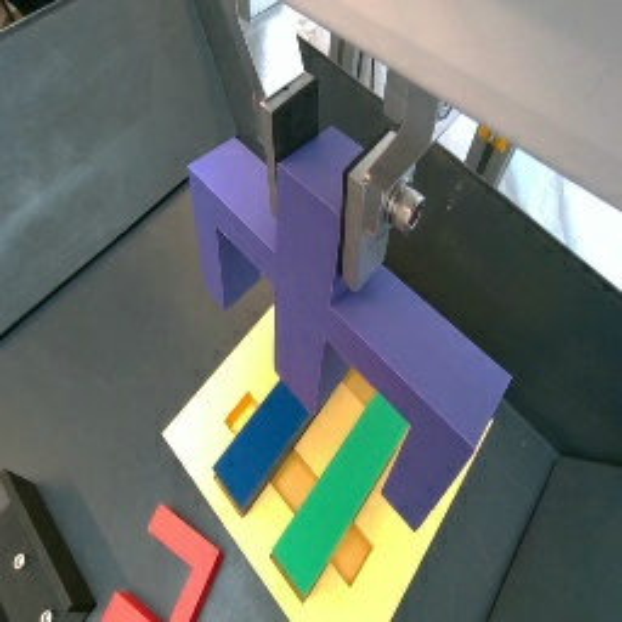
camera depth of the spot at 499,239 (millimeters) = 382
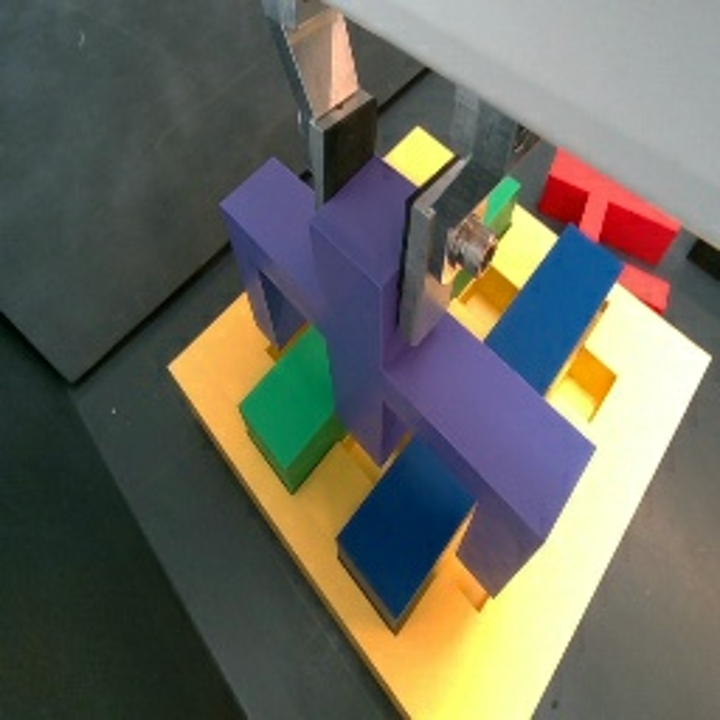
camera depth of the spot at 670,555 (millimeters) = 266
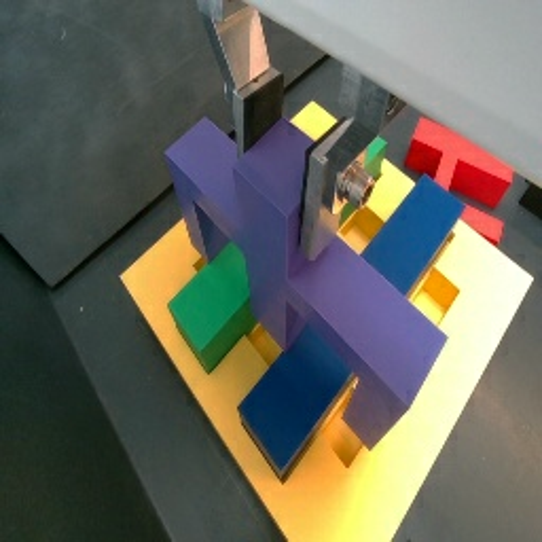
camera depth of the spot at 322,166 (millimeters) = 107
